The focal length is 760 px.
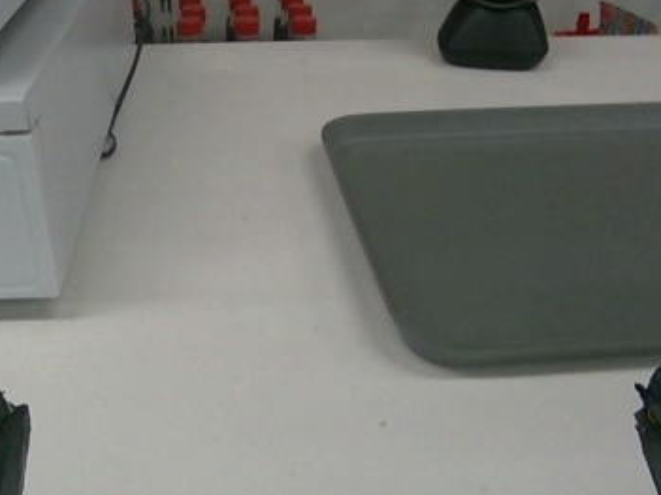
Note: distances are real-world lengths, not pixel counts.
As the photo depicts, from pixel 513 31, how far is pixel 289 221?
1.144 ft

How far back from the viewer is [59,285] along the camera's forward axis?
0.339 metres

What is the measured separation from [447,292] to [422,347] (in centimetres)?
5.3

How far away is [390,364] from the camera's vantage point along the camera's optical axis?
0.337 meters

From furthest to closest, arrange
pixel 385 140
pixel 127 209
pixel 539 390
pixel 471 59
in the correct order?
pixel 471 59 → pixel 385 140 → pixel 127 209 → pixel 539 390

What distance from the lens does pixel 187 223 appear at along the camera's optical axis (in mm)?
439

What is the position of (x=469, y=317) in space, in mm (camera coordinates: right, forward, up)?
(64, 365, -32)

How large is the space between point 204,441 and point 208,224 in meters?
0.173

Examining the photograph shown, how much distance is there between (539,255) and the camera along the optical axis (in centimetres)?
41.5

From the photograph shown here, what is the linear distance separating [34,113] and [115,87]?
0.259 m

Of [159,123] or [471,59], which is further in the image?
[471,59]

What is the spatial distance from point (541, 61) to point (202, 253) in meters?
0.425

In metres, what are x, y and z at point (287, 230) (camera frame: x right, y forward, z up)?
(-0.026, 0.435, 0.010)

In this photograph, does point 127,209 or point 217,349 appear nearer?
point 217,349

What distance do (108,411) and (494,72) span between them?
0.506m

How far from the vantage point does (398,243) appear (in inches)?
16.57

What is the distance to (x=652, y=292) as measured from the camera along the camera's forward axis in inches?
15.40

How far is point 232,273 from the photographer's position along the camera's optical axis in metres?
0.393

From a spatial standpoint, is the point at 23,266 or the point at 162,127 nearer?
the point at 23,266

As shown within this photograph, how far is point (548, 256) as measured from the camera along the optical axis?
0.414 m

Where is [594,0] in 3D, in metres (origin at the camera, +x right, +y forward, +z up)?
(0.416, 1.245, 0.395)

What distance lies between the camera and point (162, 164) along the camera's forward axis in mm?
505

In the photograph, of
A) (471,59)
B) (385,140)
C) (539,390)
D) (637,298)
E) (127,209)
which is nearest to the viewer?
(539,390)
